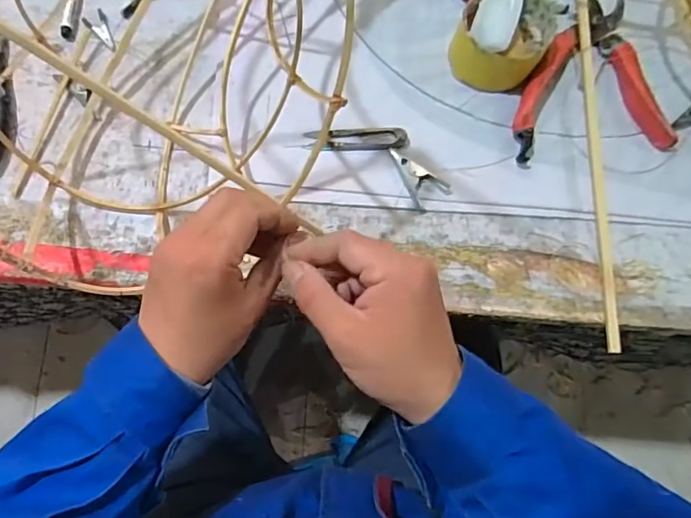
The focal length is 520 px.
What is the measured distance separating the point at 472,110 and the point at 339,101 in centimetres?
23.0

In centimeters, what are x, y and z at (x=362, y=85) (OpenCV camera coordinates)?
(1.2, -16.3, 51.8)

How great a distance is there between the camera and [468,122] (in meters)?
0.524

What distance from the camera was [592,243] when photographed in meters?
0.494

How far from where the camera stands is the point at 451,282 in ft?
1.565

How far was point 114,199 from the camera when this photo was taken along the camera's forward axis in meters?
0.457

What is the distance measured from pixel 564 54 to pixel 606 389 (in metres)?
0.877

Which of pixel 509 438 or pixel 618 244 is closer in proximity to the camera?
pixel 509 438

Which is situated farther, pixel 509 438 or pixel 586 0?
pixel 586 0

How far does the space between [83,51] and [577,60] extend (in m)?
0.472

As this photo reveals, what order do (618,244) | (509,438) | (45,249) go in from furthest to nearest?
(618,244), (45,249), (509,438)

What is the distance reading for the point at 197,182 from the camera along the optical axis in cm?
47.8

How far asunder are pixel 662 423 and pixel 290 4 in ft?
3.900

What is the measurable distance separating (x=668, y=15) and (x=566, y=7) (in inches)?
3.82

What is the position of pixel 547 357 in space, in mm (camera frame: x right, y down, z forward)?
(421, 216, 1177)

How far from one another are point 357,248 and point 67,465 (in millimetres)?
214

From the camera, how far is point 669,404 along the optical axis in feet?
4.021

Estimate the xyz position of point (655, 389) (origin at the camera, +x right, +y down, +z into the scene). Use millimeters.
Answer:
(656, 287, 1215)

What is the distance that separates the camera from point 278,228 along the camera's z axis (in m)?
0.333

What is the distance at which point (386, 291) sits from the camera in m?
0.297

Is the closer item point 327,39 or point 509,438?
point 509,438

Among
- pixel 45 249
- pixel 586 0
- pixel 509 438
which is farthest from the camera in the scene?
pixel 586 0

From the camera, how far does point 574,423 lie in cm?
118.1
